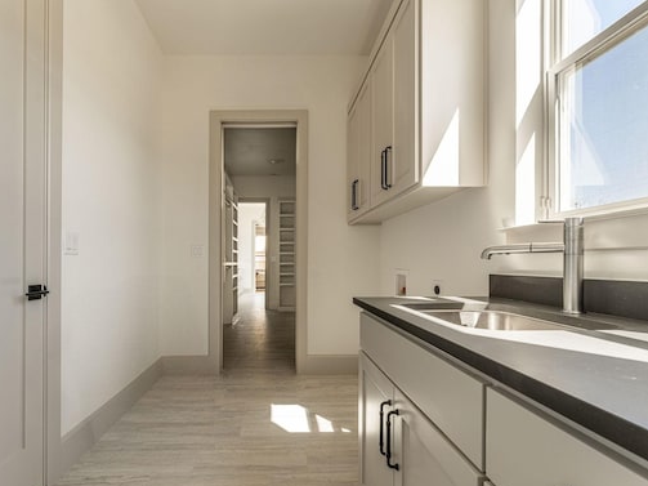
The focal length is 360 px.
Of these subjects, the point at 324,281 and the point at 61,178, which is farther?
the point at 324,281

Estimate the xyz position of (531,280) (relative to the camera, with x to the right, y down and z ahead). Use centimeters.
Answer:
(76, 14, 138)

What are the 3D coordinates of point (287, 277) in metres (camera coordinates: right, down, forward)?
(-0.78, 0.73, 7.37)

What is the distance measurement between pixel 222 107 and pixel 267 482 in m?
2.86

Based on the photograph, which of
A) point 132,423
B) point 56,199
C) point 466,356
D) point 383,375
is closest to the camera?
point 466,356

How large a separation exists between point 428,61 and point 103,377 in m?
2.37

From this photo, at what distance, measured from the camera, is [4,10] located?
4.24 ft

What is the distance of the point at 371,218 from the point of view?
2950 mm

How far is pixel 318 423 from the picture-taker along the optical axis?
219cm

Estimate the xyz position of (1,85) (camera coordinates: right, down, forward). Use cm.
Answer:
(-122, -59, 128)

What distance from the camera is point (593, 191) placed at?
128cm

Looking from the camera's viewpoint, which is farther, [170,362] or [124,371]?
[170,362]

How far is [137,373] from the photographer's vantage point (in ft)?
8.16

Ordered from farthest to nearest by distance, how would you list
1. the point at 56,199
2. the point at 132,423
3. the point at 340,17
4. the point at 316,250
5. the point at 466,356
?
the point at 316,250 > the point at 340,17 > the point at 132,423 > the point at 56,199 > the point at 466,356

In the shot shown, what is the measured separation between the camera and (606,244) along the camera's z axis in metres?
1.13

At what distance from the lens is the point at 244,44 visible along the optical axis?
3037 mm

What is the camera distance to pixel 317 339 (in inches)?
126

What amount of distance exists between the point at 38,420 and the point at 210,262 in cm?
178

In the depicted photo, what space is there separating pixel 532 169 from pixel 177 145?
9.03 feet

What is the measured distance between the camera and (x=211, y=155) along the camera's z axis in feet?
10.3

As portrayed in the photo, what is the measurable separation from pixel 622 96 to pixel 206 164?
2.77 metres

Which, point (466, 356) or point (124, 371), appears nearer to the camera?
point (466, 356)

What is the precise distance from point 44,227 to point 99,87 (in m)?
0.99
